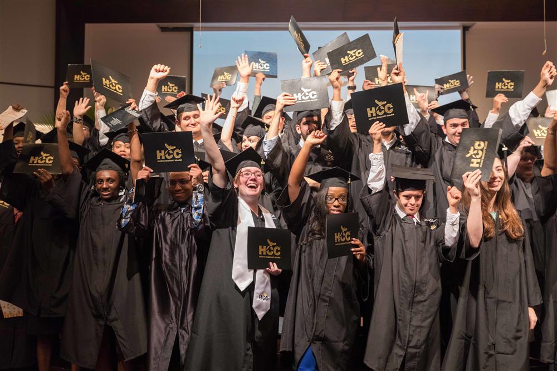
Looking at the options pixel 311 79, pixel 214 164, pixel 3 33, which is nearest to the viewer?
pixel 214 164

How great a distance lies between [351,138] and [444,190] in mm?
891

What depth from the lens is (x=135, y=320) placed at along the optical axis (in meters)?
4.33

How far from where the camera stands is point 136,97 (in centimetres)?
860

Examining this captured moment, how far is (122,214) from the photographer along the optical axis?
4.26 metres

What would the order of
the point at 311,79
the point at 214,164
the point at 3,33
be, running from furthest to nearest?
1. the point at 3,33
2. the point at 311,79
3. the point at 214,164

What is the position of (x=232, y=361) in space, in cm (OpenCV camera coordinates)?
(-31, 118, 406)

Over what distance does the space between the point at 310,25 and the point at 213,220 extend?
4883mm

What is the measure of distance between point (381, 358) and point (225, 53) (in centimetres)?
558

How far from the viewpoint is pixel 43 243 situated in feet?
16.2

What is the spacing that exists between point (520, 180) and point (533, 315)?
1321 mm

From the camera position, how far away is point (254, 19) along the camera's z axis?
8234 mm

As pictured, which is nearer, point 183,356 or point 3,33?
point 183,356

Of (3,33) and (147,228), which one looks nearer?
(147,228)

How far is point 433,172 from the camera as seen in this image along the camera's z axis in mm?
5035

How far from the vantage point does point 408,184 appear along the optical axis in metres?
4.23

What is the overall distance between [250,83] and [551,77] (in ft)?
14.1

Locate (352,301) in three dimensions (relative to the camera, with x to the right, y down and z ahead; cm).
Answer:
(52, 81, 421)

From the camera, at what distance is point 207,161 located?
470 cm

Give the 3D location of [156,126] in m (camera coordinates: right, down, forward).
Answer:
(-1.03, -0.50, 5.06)

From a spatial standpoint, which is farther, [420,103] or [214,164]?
[420,103]

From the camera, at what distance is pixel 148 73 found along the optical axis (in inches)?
341

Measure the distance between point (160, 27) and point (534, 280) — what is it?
21.0 feet
